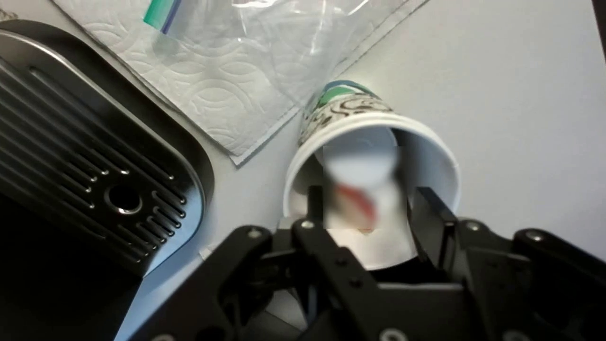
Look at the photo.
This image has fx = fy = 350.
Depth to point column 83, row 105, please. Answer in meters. Its depth is about 0.224 meters.
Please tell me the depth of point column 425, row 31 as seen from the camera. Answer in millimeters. Point column 425, row 31 sits about 246 millimeters away.
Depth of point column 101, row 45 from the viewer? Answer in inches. 9.5 inches or so.
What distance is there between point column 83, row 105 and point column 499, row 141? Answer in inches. 12.3 inches
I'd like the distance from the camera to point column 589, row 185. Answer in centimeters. Close to 31.4 centimeters.
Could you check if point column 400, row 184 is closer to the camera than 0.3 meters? Yep
